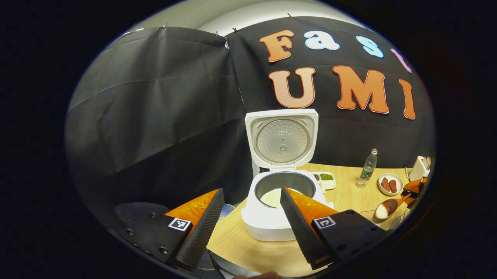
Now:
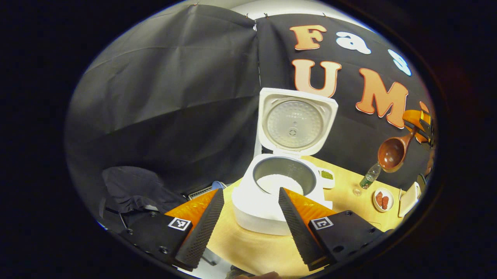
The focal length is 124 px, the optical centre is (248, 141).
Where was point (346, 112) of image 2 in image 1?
[329, 113]
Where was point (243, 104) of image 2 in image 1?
[232, 128]
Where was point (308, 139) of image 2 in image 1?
[298, 151]
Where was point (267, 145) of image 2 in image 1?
[263, 165]
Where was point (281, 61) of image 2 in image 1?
[258, 77]
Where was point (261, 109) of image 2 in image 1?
[250, 134]
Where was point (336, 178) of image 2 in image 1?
[336, 177]
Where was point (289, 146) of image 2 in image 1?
[283, 161]
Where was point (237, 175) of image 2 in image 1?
[241, 196]
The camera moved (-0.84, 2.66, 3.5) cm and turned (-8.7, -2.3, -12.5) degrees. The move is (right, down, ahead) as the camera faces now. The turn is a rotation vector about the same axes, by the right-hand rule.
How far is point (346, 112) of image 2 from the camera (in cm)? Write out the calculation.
Match in image 1: (329, 113)
Lens distortion: too large to triangulate
Estimated depth ≈ 54.4 cm
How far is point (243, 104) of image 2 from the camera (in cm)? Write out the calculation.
Match in image 1: (232, 128)
Lens distortion: too large to triangulate
Estimated depth ≈ 89.6 cm
